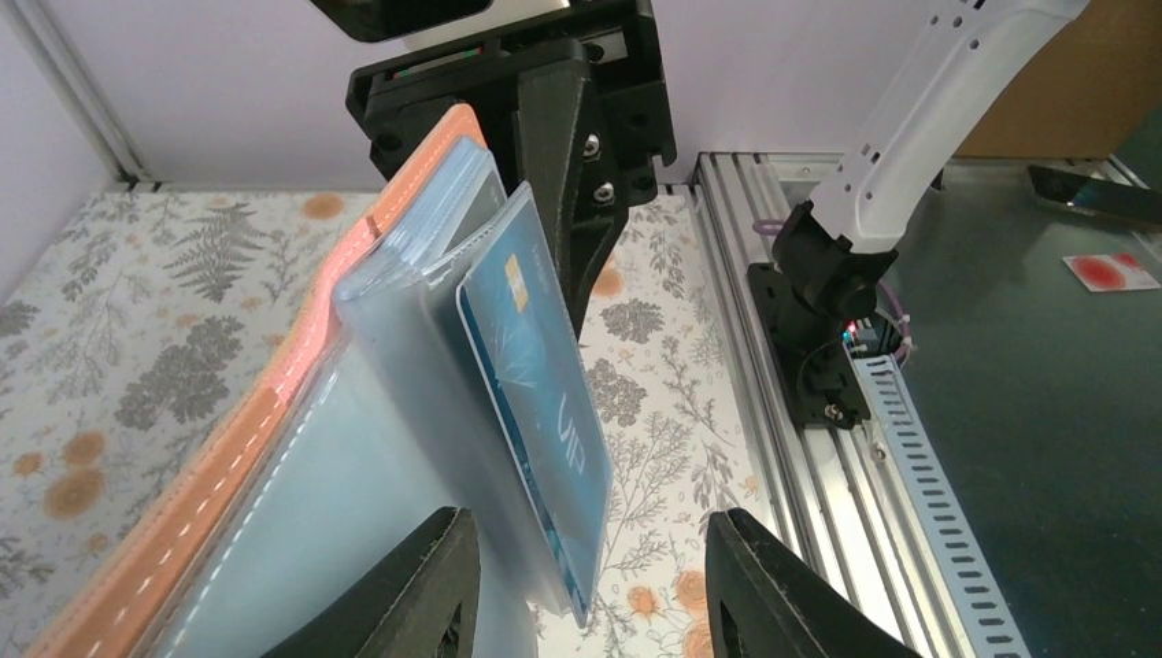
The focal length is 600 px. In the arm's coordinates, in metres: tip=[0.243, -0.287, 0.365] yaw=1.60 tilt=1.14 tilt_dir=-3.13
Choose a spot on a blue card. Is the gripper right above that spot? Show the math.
Blue card: pixel (510, 300)
Spot straight below the gripper: (587, 618)
Error right in the picture ≈ -0.017 m
Error up in the picture ≈ 0.043 m
Picture right, in the arm's axes = (cos(yaw), sin(yaw)) = (cos(1.60), sin(1.60)) = (-0.029, 1.000)
Picture up, in the arm's axes = (-sin(yaw), cos(yaw)) = (-1.000, -0.029)
Move = error right * picture right + error up * picture up = -0.017 * (-0.029, 1.000) + 0.043 * (-1.000, -0.029) = (-0.043, -0.018) m
New position = tip + move = (0.243, -0.287) + (-0.043, -0.018) = (0.200, -0.305) m
Distance to move = sqrt((-0.043)^2 + (-0.018)^2) = 0.047 m
Lined up (within 0.02 m)? 0.047 >= 0.02, so no
